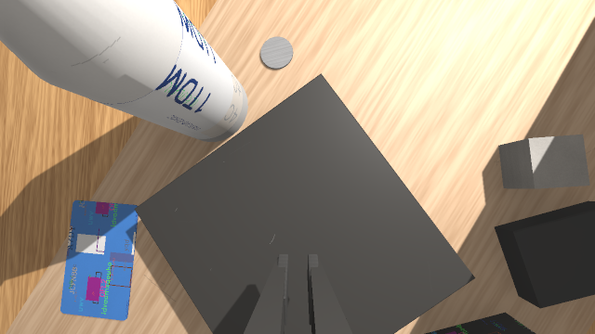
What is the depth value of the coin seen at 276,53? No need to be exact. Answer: 0.22 meters
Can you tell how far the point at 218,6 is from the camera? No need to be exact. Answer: 0.23 meters
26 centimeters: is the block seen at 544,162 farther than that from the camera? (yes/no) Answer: no
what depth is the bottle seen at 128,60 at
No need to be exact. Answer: 0.10 meters
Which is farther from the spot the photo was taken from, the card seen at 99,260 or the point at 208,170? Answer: the card seen at 99,260
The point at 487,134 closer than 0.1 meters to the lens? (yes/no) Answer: no
